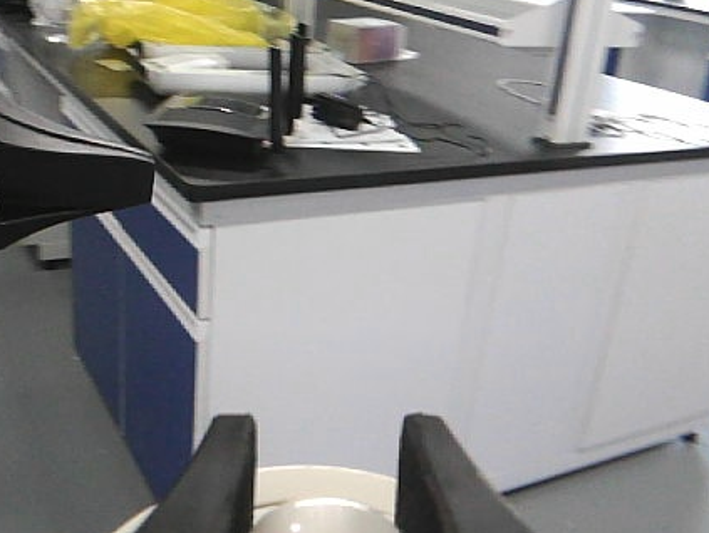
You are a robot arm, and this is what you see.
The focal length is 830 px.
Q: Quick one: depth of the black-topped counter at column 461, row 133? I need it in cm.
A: About 150.9 cm from the camera.
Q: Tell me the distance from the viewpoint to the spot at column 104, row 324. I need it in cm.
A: 175.4 cm or so.
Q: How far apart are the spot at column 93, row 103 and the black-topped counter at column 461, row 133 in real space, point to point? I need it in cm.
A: Estimated: 65.4 cm.
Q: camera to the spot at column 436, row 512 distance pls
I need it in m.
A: Roughly 0.092 m from the viewpoint.
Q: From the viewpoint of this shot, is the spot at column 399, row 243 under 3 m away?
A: yes
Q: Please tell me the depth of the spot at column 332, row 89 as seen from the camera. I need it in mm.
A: I'd say 1577 mm.
